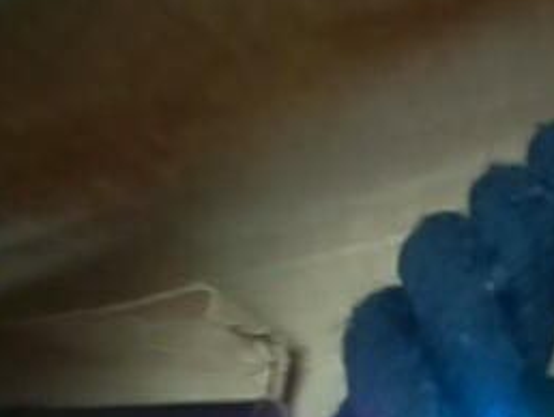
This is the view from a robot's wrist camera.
camera depth of the point at column 400, row 196 (centimeters): 14.5
the point at column 24, row 366 camera depth (centimeters): 15.6
straight-line distance the point at column 24, row 366 to the point at column 505, row 119 (centimeters): 11.4
the point at column 286, row 132 depth (centimeters): 15.1
the point at column 505, row 119 distance to camera (centimeters): 14.4
the point at column 207, row 192 depth value (centimeters): 15.6
